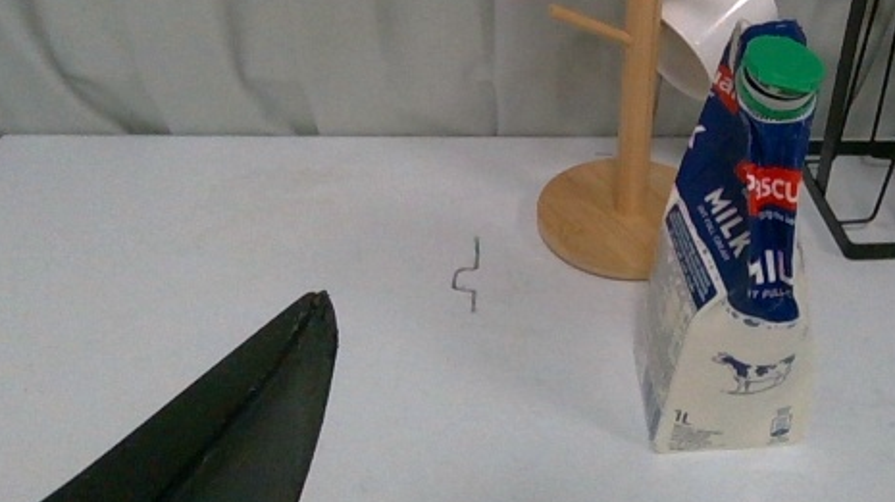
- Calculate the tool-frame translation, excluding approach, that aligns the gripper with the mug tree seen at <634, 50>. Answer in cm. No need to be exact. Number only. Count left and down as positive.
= -3, 11
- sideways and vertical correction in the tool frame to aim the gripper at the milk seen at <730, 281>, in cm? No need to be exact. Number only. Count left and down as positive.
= -6, 14
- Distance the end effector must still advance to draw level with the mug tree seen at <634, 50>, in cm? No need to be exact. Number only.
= 34
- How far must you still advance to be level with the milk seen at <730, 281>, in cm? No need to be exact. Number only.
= 16
